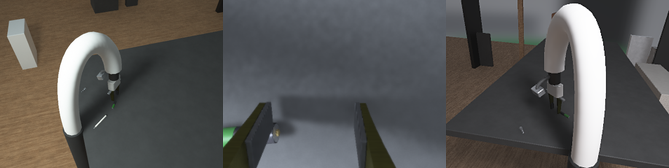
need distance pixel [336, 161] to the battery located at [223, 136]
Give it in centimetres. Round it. around 6 cm
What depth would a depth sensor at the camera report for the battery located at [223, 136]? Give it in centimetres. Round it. around 12 cm
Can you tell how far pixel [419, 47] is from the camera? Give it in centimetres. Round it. around 10 cm
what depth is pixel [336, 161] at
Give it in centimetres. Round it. around 14 cm
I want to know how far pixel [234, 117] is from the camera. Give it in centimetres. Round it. around 13 cm
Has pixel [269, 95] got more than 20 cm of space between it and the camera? no
